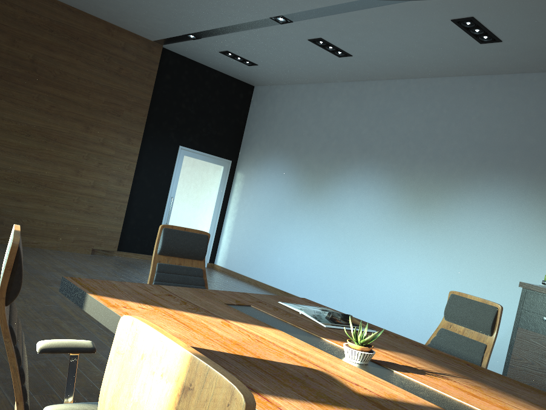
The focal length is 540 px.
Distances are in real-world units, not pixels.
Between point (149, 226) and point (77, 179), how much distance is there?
1595 millimetres

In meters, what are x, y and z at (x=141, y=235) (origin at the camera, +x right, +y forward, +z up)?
(-2.34, 9.59, -0.54)

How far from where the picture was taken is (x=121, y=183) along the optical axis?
9109mm

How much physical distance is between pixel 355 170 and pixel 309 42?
2.12 m

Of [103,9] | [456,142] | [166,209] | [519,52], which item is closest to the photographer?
[519,52]

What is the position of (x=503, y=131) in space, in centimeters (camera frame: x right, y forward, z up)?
(287, 667, 92)

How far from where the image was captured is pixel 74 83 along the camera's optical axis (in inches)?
331

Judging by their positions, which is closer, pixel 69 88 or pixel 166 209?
pixel 69 88

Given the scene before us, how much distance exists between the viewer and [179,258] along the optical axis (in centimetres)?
368

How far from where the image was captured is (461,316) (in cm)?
342

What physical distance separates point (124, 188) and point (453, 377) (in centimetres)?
757

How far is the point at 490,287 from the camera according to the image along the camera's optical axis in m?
6.41

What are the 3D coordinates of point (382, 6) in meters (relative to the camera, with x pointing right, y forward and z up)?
(1.15, 5.67, 2.07)

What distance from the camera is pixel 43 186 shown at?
27.3 feet

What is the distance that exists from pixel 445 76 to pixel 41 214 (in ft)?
20.8

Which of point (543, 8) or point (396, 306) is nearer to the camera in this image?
point (543, 8)

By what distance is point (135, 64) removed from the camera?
8.99 metres

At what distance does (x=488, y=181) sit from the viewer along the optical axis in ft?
22.0

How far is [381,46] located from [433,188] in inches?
78.7

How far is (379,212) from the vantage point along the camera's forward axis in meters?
7.87

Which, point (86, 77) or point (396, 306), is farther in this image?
point (86, 77)

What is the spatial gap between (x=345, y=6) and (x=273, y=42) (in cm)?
196

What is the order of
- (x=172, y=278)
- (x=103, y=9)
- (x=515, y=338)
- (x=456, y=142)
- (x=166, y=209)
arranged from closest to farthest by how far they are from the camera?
(x=172, y=278), (x=515, y=338), (x=456, y=142), (x=103, y=9), (x=166, y=209)
